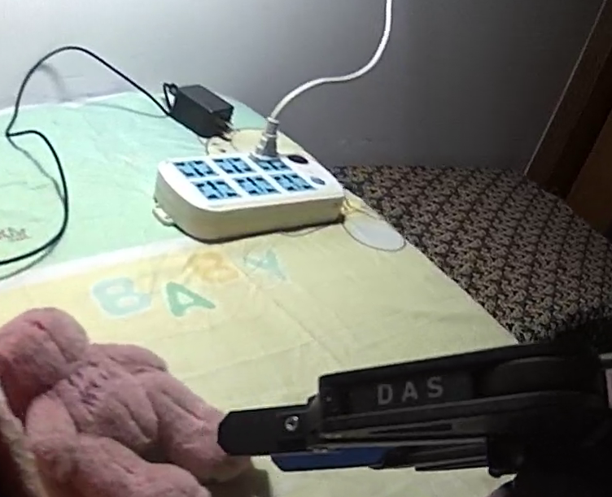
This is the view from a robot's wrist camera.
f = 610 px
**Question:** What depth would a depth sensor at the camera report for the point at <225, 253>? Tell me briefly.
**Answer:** Maybe 50.2 cm.

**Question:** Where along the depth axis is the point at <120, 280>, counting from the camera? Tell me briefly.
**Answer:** Estimated at 43.6 cm.

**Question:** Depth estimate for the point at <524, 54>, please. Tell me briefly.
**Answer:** About 120.3 cm from the camera.

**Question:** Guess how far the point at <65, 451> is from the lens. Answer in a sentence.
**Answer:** The depth is 25.9 cm.

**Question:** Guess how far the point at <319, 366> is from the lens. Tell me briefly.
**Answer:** About 41.8 cm.

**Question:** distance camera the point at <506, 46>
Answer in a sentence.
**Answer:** Its depth is about 115.1 cm.

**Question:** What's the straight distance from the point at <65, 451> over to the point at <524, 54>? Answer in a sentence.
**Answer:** That's roughly 122.5 cm.

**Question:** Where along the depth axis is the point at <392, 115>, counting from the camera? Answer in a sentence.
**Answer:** It's 107.6 cm away.

